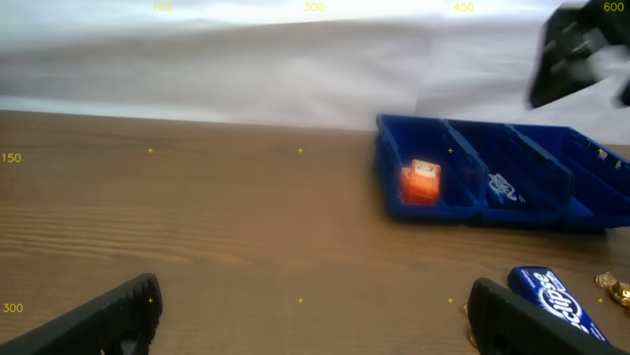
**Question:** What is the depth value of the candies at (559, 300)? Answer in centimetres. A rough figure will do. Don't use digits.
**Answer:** twenty-eight centimetres

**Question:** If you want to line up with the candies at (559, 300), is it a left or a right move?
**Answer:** right

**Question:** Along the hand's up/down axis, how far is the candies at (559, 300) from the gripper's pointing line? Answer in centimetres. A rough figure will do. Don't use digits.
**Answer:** down fourteen centimetres

